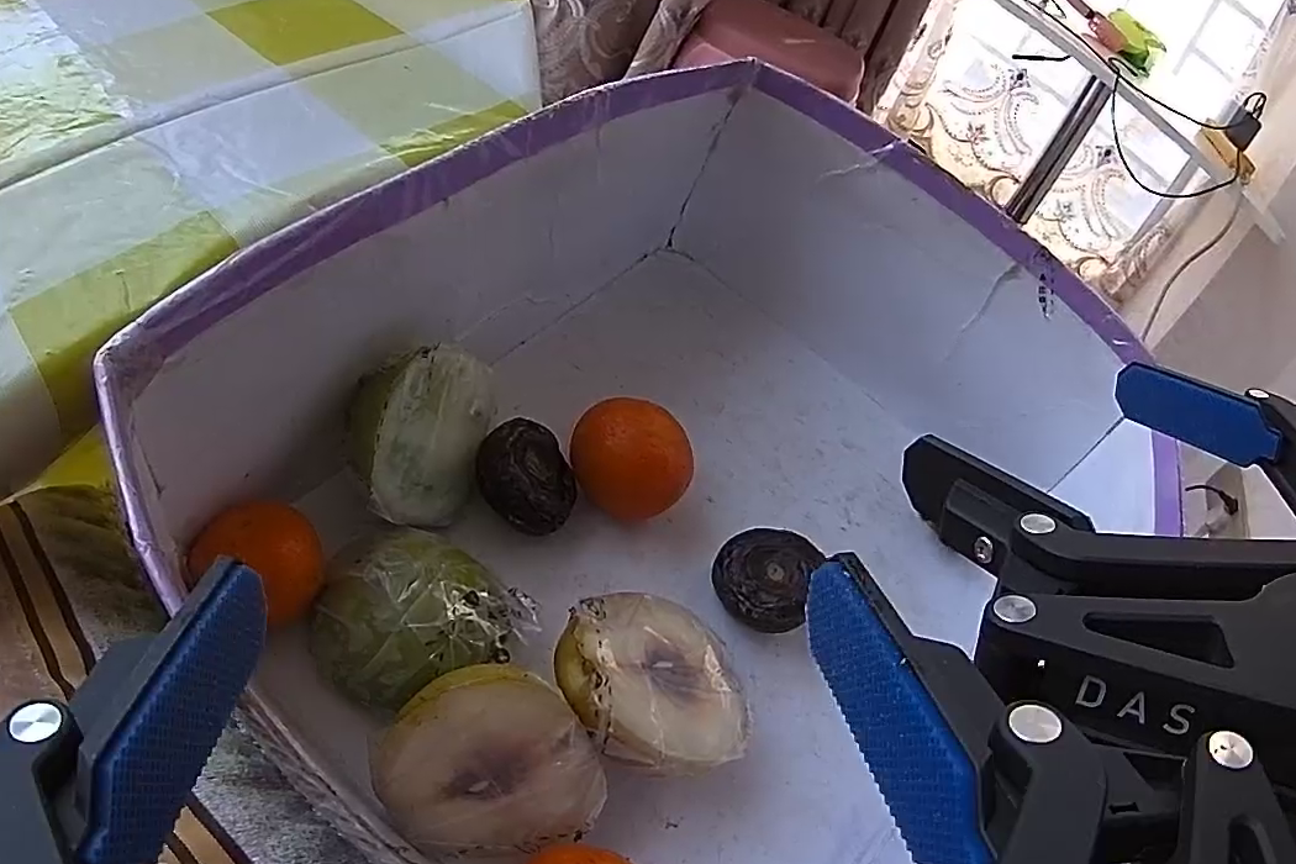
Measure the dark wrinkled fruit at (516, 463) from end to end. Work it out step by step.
Real size: about 4.1 cm
Edge pixels: (498, 426), (551, 532)
Size in the image = sqrt((551 - 498)^2 + (532 - 426)^2) = 119 px
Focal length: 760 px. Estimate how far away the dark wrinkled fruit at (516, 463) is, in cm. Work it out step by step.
Distance from the camera = focal length * real size / size in the image = 760 * 4.1 / 119 = 26.2 cm
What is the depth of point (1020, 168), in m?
1.49
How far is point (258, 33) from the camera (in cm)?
24.3
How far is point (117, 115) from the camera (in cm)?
19.6
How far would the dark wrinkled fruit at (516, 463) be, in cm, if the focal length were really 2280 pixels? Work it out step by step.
Distance from the camera = focal length * real size / size in the image = 2280 * 4.1 / 119 = 78.6 cm
